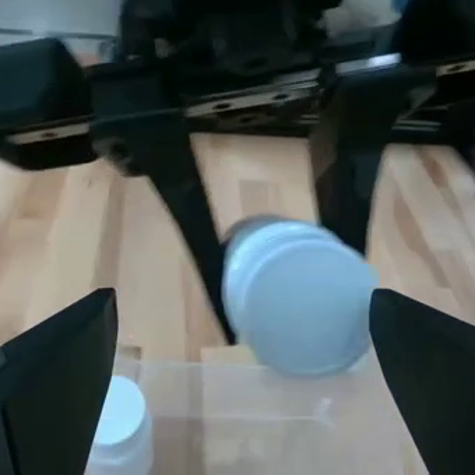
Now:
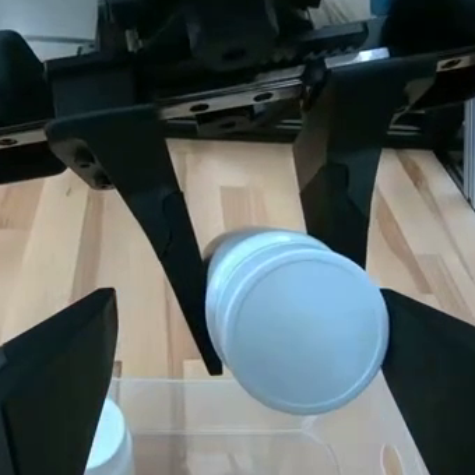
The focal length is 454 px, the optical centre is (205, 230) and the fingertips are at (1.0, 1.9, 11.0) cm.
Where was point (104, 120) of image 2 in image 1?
[139, 121]
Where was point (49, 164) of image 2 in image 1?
[81, 154]
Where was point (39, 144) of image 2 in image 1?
[77, 136]
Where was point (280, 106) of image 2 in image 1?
[297, 105]
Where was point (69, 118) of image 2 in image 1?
[110, 119]
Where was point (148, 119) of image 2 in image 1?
[177, 119]
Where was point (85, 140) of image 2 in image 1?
[123, 138]
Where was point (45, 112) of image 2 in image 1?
[85, 110]
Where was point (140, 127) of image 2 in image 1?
[170, 129]
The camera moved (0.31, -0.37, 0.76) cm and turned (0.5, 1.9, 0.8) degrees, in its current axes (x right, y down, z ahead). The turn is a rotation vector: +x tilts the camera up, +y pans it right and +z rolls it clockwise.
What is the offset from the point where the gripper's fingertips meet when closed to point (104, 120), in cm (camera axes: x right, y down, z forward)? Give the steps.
Match in image 1: (139, 121)
Lens distortion: small
Corrected for the turn = (139, 121) rotated by (-0.5, -1.9, -0.8) degrees = (122, 126)
Parallax in x = 122 - 104 = 18 px
Pixels from centre = 122 - 205 = -83 px
Depth = (focal length × move right - pixels from centre × move ahead) / parallax = (454 × 0.31 - (-83) × 0.76) / 18 = (140.74 - (-63.08)) / 18 = 203.82 / 18 = 11.3 cm
Right of the camera = (x - centre x) × depth / focal length = (104 - 205) × 11.3 / 454 = -2.5 cm
Down from the camera = (y - centre y) × depth / focal length = (120 - 230) × 11.3 / 454 = -2.7 cm
From the fingertips = (right, down, depth) - fingertips = (-2.5, -2.7, 11.3) - (1.0, 1.9, 11.0) = (-3.5, -4.6, 0.3) cm
Is that point where the fingertips would close? no
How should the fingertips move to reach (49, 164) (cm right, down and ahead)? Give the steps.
Match in image 1: (81, 154)
Lens distortion: small
Corrected for the turn = (81, 154) rotated by (-0.5, -1.9, -0.8) degrees = (64, 159)
Parallax in x = 64 - 49 = 15 px
Pixels from centre = 64 - 205 = -141 px
Depth = (focal length × move right - pixels from centre × move ahead) / parallax = (454 × 0.31 - (-141) × 0.76) / 15 = (140.74 - (-107.16)) / 15 = 247.9 / 15 = 16.5 cm
Right of the camera = (x - centre x) × depth / focal length = (49 - 205) × 16.5 / 454 = -5.7 cm
Down from the camera = (y - centre y) × depth / focal length = (164 - 230) × 16.5 / 454 = -2.4 cm
From the fingertips = (right, down, depth) - fingertips = (-5.7, -2.4, 16.5) - (1.0, 1.9, 11.0) = (-6.7, -4.3, 5.5) cm
Is that point where the fingertips would close? no
